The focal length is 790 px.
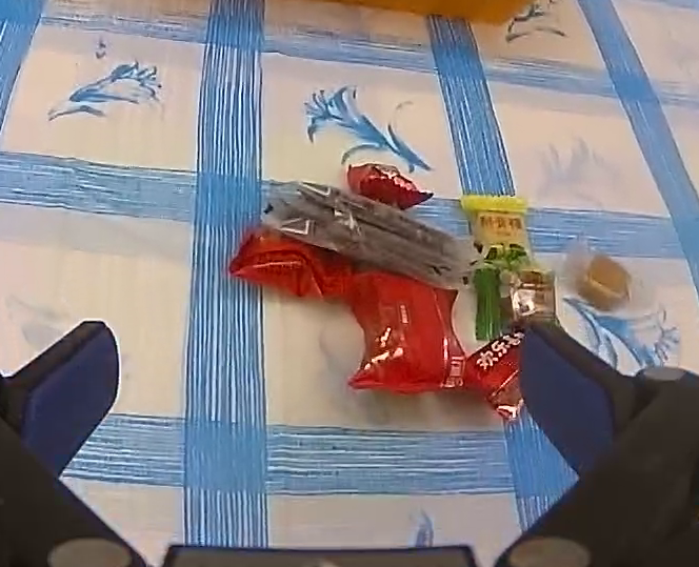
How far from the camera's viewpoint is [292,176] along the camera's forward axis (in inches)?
13.35

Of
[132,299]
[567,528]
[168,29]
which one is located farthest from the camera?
[168,29]

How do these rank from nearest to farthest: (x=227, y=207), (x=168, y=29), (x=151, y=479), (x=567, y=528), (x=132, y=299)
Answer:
(x=567, y=528)
(x=151, y=479)
(x=132, y=299)
(x=227, y=207)
(x=168, y=29)

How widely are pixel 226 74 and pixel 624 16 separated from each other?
277 mm

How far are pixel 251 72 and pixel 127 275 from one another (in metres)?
0.130

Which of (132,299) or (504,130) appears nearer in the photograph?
(132,299)

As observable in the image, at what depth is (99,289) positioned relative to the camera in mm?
286

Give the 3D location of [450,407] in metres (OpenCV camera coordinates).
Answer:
(0.038, 0.048, 0.296)

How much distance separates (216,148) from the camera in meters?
0.337

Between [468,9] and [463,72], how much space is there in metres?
0.044

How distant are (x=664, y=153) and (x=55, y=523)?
1.334 ft

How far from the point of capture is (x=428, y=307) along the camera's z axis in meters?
0.280

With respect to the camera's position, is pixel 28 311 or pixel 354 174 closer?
pixel 28 311

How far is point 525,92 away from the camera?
40.9cm

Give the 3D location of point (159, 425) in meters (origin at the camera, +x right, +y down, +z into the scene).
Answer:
(-0.065, 0.050, 0.264)

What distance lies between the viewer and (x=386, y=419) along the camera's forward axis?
28.7 centimetres

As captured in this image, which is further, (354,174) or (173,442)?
(354,174)

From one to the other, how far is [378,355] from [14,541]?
206mm

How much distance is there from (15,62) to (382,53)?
0.187 m

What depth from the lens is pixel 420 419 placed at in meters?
0.290

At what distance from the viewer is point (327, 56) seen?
38.7 centimetres

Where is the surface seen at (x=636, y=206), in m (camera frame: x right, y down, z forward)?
(0.146, -0.035, 0.380)

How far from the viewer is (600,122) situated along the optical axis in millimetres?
409
